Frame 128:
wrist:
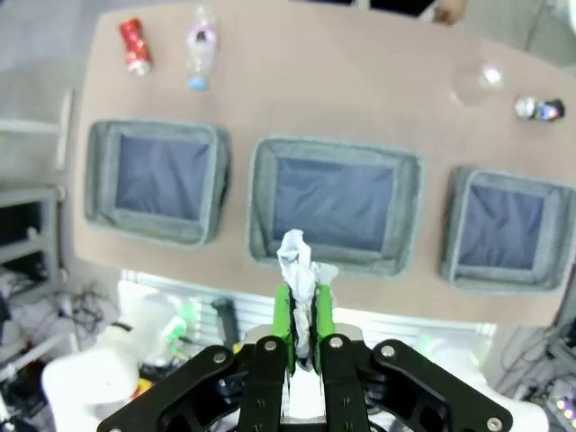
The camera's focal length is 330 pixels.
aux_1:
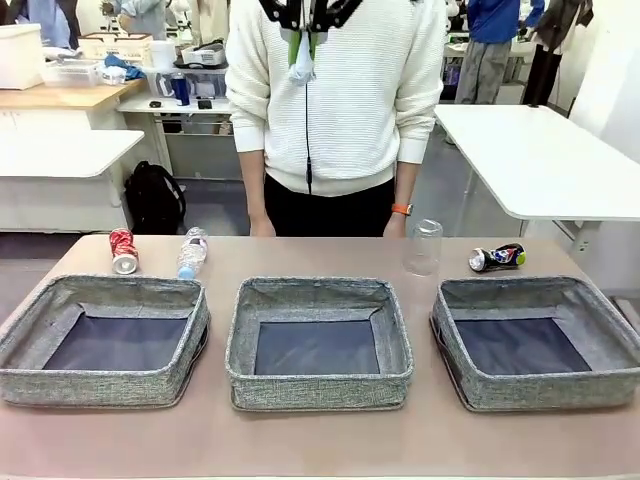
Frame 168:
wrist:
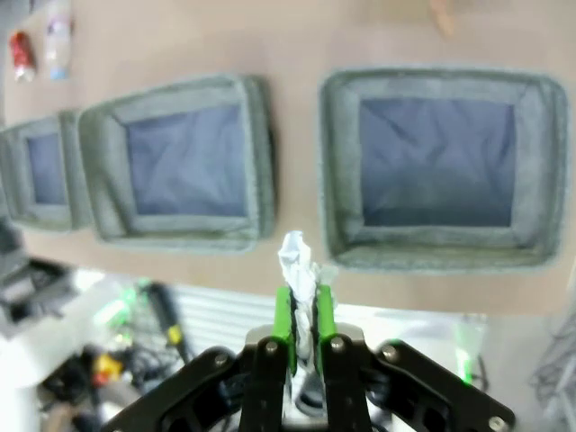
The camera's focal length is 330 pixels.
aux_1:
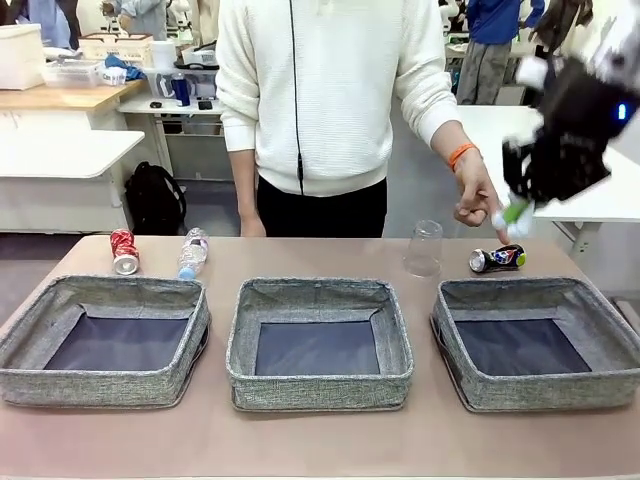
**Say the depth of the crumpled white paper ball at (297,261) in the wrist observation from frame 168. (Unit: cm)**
14.3 cm.

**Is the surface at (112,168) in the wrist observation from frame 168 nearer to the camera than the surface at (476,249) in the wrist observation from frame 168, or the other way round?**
The surface at (476,249) in the wrist observation from frame 168.

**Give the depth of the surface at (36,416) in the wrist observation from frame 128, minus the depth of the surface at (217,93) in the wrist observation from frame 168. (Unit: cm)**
128.0 cm.

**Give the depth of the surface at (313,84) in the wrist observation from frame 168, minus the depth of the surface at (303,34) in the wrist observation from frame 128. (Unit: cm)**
-16.7 cm.

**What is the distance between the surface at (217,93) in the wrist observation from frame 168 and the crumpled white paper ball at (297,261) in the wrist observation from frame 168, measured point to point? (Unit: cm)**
35.1 cm.

